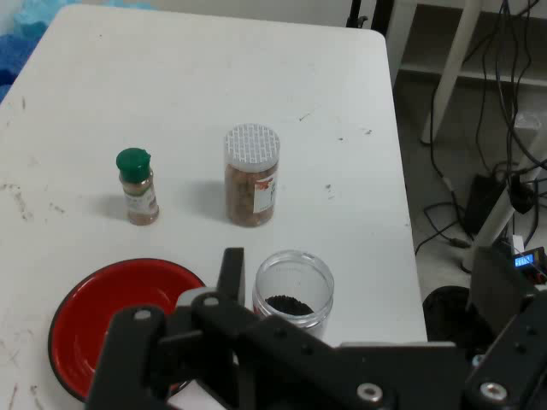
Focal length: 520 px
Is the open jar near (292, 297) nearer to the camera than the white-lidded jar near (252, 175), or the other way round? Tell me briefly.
Should be the open jar.
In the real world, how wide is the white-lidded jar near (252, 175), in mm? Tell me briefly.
About 62 millimetres, judging by the image.
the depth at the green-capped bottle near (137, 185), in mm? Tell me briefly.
Its depth is about 589 millimetres.
